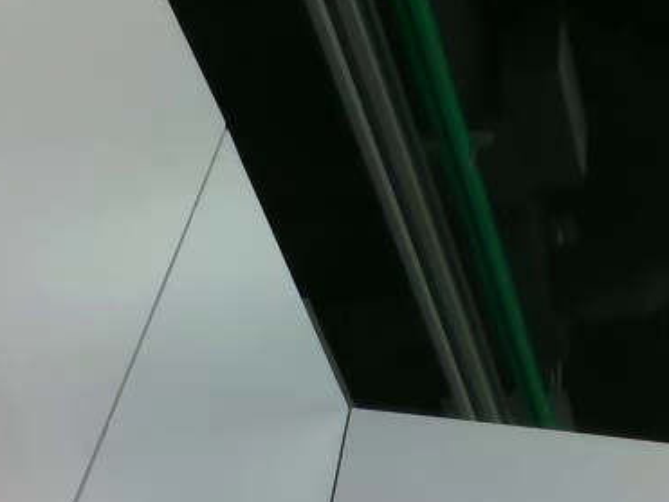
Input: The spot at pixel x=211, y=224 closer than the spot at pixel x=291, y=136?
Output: yes
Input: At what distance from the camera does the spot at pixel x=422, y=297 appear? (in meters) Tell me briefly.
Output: Roughly 3.02 m from the viewpoint.
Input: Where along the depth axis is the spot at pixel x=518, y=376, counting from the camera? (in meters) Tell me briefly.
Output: Looks like 3.35 m.
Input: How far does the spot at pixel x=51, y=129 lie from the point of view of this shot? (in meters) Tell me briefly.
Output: I'd estimate 0.73 m.
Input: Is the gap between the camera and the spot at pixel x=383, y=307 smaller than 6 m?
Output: yes
